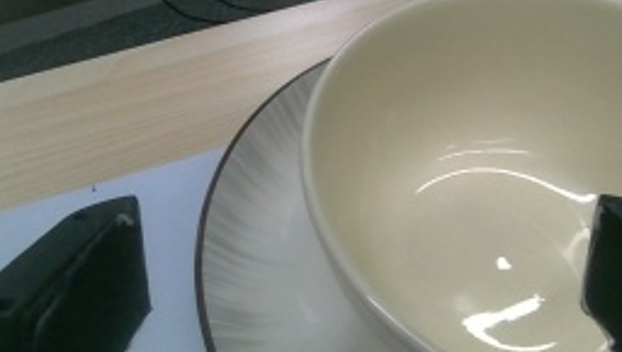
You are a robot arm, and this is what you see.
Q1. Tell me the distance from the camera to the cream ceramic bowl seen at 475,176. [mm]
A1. ~196 millimetres

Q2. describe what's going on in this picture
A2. a shiny, empty cream bowl sits on a pale plate with a dark rim, seen close up from a gripper with black jaws at the edges. they're on a light wood table with a white sheet under part of the plate. a dark floor with some black cable shows at the top left.

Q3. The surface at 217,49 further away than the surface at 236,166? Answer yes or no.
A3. Yes

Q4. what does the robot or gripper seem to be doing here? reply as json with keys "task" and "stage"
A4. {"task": "handling crockery on a table", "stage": "unclear from one photo, but the gripper is close to the crockery with its jaws open"}

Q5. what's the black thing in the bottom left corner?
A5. one of the gripper's jaws

